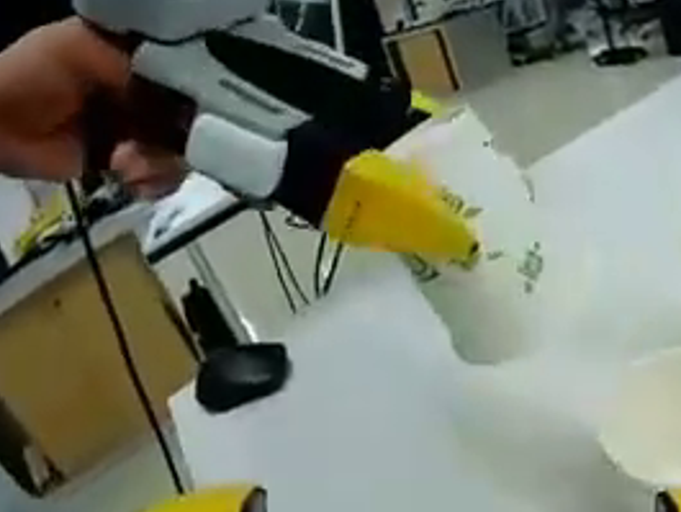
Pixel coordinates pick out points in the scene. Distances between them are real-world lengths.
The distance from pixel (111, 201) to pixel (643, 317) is 193.3 cm.
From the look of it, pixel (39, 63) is 18.3 cm from the camera.
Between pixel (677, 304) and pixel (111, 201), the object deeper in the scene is pixel (111, 201).
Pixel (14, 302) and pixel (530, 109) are 328.3 cm apart.
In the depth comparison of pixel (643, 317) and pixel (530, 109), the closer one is pixel (643, 317).
